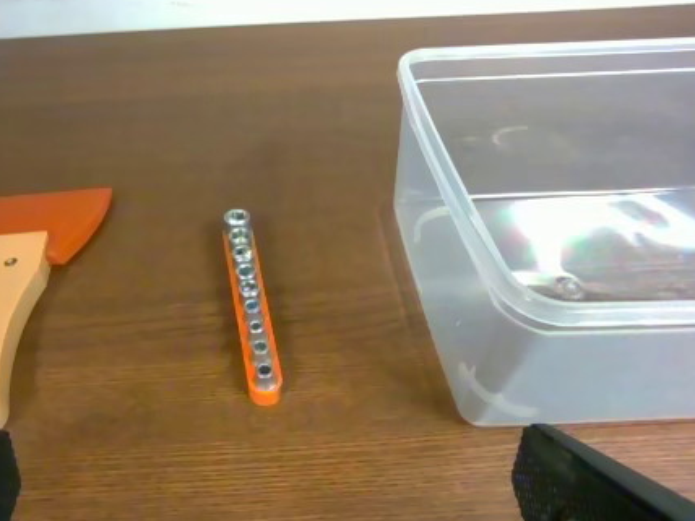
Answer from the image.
### Would shoving the pale wooden handle @ (13, 268) rightward bring it closer to the middle of the picture?
Yes

### If this photo were printed as a transparency, would the container @ (590, 189) appear on the left or right when viewed face-down?
Left

### If you push the pale wooden handle @ (13, 268) toward the centre of the photo, on which side of it are you, right or left?
Left

